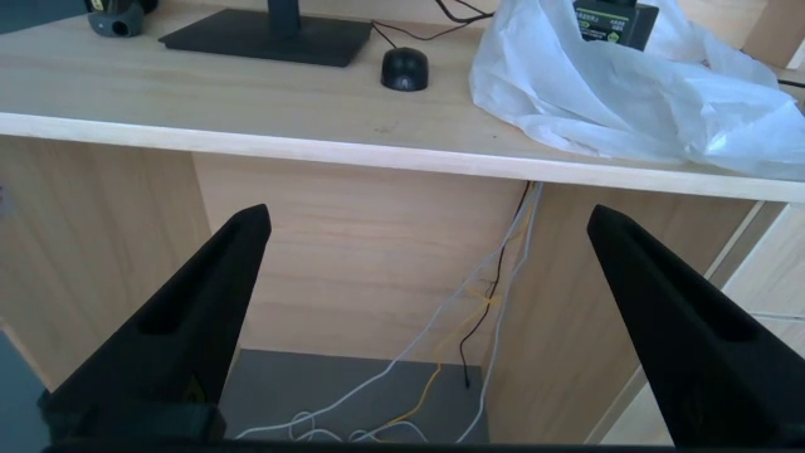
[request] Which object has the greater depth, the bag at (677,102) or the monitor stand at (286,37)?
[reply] The monitor stand.
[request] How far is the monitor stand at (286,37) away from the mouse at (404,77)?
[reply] 19.4 cm.
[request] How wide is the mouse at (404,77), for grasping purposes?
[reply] 4.5 cm.
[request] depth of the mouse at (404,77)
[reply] 40.4 cm.
